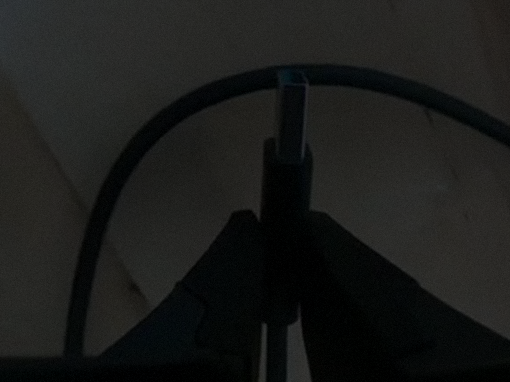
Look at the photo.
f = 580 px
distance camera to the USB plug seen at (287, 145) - 0.099 meters
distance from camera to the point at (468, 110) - 0.128 meters
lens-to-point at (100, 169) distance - 0.117 meters
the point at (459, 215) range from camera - 0.136 meters
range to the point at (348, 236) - 0.094 meters
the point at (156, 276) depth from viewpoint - 0.126 meters
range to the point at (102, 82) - 0.111 meters
